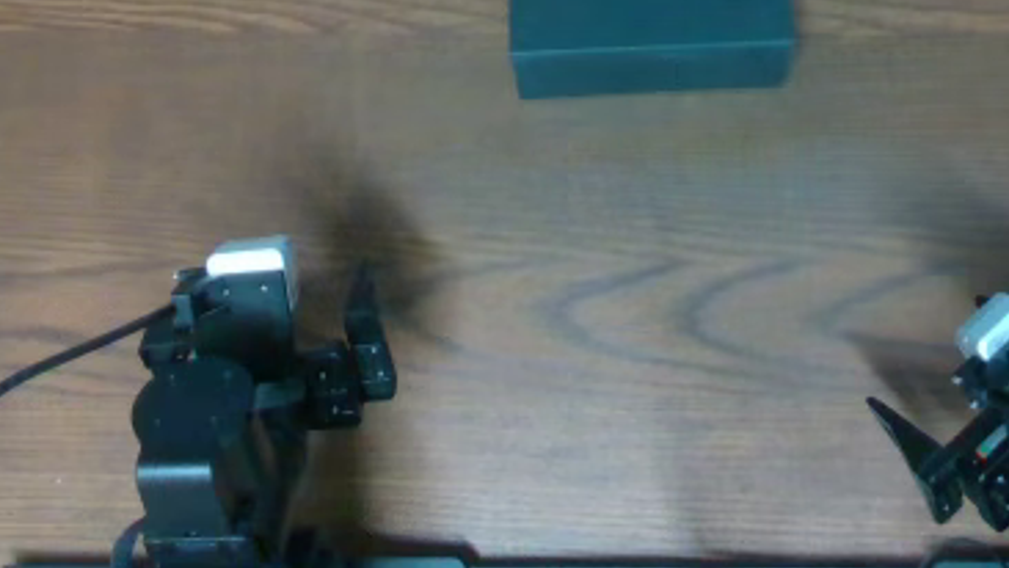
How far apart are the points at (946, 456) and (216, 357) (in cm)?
39.5
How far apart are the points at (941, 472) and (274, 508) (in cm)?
36.1
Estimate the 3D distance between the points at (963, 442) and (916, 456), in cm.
2.7
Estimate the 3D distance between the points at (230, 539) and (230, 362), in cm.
8.3
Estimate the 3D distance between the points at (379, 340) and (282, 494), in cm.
10.9
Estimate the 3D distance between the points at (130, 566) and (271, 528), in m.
0.07
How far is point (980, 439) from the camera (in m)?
0.70
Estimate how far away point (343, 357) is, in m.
0.71
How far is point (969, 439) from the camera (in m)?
0.71
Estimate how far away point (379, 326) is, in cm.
73.6
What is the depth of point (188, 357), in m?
0.62
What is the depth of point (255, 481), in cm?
62.1
